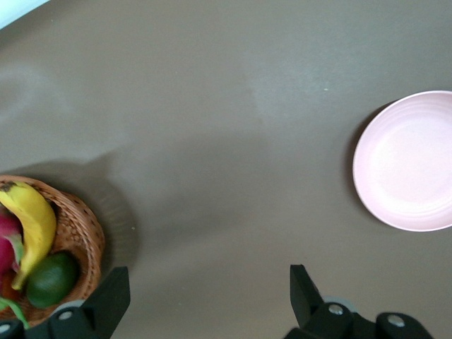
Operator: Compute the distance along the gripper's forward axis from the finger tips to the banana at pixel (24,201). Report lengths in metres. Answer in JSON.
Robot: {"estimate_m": 0.188}
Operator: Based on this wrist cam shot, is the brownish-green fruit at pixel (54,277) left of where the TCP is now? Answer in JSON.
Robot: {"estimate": true}
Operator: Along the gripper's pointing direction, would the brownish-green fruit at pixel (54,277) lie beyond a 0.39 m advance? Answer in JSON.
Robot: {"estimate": false}
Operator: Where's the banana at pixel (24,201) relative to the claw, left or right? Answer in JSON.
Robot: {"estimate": "left"}
